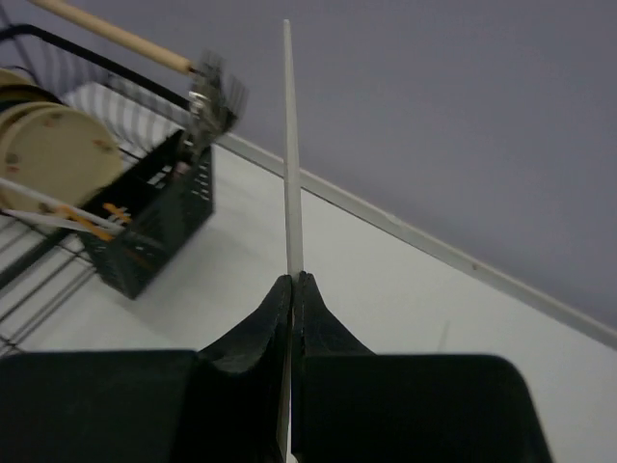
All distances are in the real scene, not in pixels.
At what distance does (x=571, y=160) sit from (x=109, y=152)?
58.4 centimetres

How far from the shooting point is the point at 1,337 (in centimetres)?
41.6

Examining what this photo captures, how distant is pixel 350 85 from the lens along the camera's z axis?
50.1 centimetres

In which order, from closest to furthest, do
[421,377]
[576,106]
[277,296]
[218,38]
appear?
1. [421,377]
2. [277,296]
3. [576,106]
4. [218,38]

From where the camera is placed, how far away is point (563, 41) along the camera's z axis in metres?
0.355

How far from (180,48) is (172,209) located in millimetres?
351

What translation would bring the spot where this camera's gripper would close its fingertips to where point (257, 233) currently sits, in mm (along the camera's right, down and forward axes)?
(-71, -20, 403)

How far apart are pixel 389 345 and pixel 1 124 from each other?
0.517m

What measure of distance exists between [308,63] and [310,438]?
1.773ft

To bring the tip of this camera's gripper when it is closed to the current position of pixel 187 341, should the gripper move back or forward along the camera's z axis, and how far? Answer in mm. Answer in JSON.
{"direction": "forward", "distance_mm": 297}

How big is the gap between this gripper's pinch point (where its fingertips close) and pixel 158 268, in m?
0.331

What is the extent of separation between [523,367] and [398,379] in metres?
0.550

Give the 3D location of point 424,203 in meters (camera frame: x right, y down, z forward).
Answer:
(0.171, -0.047, 0.571)

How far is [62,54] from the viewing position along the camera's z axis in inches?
25.40

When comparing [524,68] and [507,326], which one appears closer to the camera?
[524,68]

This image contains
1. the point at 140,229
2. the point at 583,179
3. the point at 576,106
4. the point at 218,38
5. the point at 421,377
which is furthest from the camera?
the point at 218,38

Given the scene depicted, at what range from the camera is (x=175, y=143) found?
1.387ft

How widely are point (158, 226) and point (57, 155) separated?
211mm

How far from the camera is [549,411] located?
1.498 ft

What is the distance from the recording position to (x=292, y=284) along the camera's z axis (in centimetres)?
13.0

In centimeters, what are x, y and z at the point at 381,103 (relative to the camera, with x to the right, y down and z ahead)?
(9.3, -17.1, 49.7)

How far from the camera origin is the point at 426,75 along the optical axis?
442 mm

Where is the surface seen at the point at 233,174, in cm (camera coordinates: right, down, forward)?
(-12.4, -9.7, 61.4)

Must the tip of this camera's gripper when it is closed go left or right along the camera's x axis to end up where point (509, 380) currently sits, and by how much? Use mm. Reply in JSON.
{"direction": "right", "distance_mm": 22}

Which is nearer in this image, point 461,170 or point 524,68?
point 524,68

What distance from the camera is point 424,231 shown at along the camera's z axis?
0.607 m

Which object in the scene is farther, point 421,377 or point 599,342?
point 599,342
